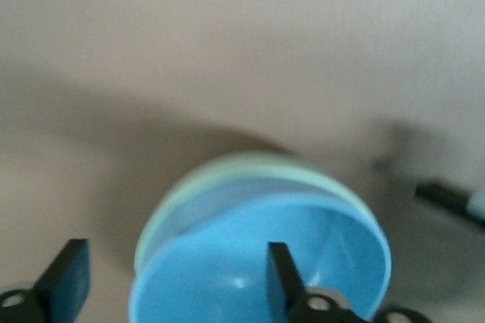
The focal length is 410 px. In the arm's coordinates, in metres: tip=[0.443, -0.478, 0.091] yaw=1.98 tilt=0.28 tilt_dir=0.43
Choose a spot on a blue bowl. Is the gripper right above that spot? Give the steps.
Blue bowl: pixel (216, 309)
Where the gripper would land: (181, 216)
Gap right in the picture: about 0.018 m
Gap up in the picture: about -0.085 m
Picture right, in the arm's axes = (cos(yaw), sin(yaw)) = (cos(1.98), sin(1.98)) = (-0.398, 0.917)
Picture up, in the arm's axes = (-sin(yaw), cos(yaw)) = (-0.917, -0.398)
Move = gap right * picture right + gap up * picture up = 0.018 * (-0.398, 0.917) + (-0.085) * (-0.917, -0.398) = (0.071, 0.050) m
Goal = tip + move = (0.443, -0.478) + (0.071, 0.050) = (0.514, -0.428) m
Distance to move = sqrt(0.071^2 + 0.050^2) = 0.087 m
Lined up (within 0.02 m)? 0.087 >= 0.02, so no
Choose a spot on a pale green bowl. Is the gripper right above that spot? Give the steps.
Pale green bowl: pixel (227, 168)
Where the gripper would land: (181, 216)
Gap right in the picture: about 0.024 m
Gap up in the picture: about 0.009 m
Picture right, in the arm's axes = (cos(yaw), sin(yaw)) = (cos(1.98), sin(1.98)) = (-0.398, 0.917)
Picture up, in the arm's axes = (-sin(yaw), cos(yaw)) = (-0.917, -0.398)
Move = gap right * picture right + gap up * picture up = 0.024 * (-0.398, 0.917) + 0.009 * (-0.917, -0.398) = (-0.018, 0.018) m
Goal = tip + move = (0.443, -0.478) + (-0.018, 0.018) = (0.425, -0.460) m
Distance to move = sqrt((-0.018)^2 + 0.018^2) = 0.025 m
Lined up (within 0.02 m)? 0.025 >= 0.02, so no
